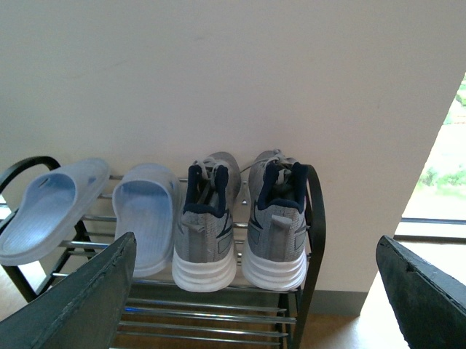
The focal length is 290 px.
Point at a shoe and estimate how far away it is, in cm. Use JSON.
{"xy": [204, 256], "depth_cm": 34.3}
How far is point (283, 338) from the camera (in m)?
0.710
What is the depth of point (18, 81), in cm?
51.5
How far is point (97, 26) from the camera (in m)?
0.458
